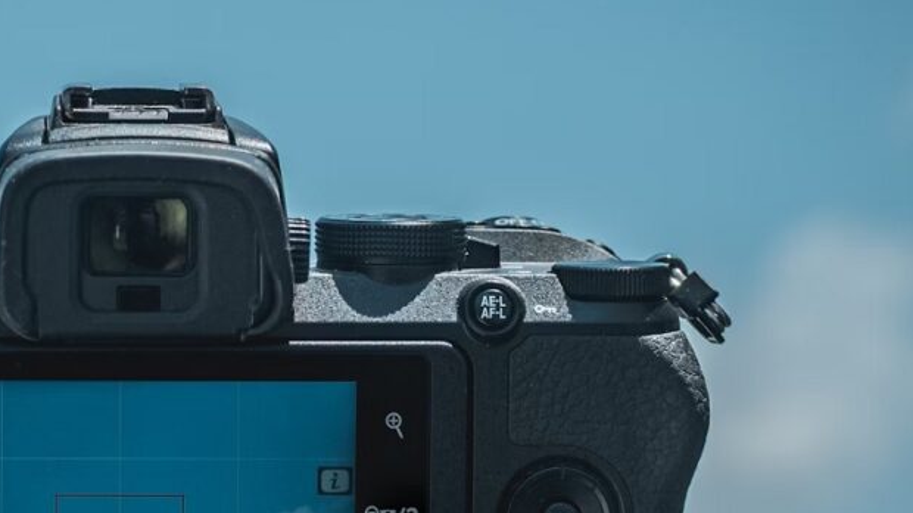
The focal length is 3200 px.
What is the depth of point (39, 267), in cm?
44.7
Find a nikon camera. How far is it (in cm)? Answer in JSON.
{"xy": [239, 463], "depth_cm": 45.0}
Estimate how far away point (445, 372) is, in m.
0.454
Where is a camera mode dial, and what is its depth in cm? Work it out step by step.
Pixel: (399, 245)
Edges: (317, 242), (496, 251)
Apparent size = √((496 − 317)² + (251 − 242)²) = 179 px
Physical size ≈ 2.6 cm
Depth = focal length × physical size ÷ apparent size = 3200 × 2.6 ÷ 179 = 46.5 cm
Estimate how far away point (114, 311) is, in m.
0.450
